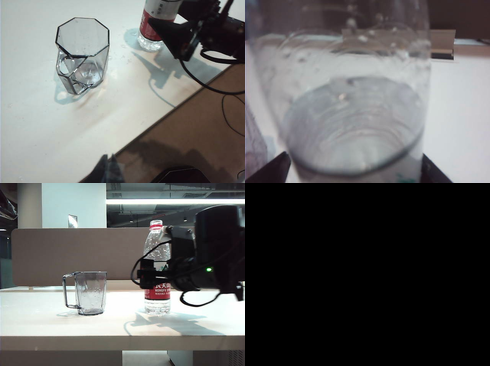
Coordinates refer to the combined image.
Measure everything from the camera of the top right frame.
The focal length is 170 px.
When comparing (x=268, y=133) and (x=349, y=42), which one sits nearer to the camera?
(x=268, y=133)

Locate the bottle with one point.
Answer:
(352,107)

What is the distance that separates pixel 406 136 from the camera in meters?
0.232

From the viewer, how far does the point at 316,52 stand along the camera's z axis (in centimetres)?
42.5

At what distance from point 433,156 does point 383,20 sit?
38.4 cm

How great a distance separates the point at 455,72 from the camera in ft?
1.269

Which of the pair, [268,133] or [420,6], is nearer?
[268,133]

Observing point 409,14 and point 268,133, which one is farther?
point 409,14

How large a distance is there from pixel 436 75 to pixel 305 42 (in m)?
0.326

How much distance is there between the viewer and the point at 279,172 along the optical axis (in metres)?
0.084

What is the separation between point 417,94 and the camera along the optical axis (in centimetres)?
31.7

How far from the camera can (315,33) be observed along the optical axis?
1.476ft

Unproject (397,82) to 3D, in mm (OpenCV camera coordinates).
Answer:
(56, -17, 351)

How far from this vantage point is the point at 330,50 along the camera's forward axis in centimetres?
43.0

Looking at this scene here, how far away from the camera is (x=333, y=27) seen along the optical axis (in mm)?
455

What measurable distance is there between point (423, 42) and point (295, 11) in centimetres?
36.4

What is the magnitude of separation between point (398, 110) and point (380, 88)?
69 millimetres

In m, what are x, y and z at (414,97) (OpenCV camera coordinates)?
(0.079, 0.012, 0.309)
